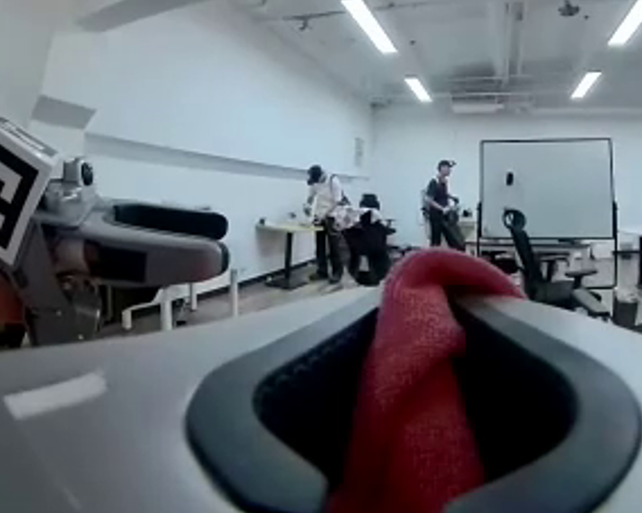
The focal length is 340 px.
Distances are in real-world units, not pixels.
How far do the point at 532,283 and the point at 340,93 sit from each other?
15.032 feet

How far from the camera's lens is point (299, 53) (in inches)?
174.22

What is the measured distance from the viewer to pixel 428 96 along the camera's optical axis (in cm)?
489.8

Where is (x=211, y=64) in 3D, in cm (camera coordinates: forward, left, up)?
(333.7, 128.5, 192.8)

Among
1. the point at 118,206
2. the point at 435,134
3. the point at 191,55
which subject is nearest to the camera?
the point at 118,206

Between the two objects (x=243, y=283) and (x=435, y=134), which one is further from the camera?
(x=435, y=134)

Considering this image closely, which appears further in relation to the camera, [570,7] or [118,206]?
[570,7]

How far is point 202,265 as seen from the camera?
228mm

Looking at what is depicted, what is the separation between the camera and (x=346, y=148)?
19.824ft

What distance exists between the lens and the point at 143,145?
3054 mm

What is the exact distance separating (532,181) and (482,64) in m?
3.333

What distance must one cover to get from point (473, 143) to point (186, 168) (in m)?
4.510

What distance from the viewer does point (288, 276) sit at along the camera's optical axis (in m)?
4.690

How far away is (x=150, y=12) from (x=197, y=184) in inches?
82.06

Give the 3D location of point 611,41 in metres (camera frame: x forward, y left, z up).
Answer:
(2.183, -2.985, 2.065)

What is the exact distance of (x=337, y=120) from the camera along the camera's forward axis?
563.5cm

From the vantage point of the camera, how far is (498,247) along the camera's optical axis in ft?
10.155

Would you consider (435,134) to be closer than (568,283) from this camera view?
No

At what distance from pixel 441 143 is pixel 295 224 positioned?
9.880 ft

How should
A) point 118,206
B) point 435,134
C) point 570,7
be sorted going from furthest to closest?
point 435,134 → point 570,7 → point 118,206

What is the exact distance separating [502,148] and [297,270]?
3.518 m

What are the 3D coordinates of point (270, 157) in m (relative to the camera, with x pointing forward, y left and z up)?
(4.457, 0.700, 1.252)

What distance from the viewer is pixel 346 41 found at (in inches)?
168.39
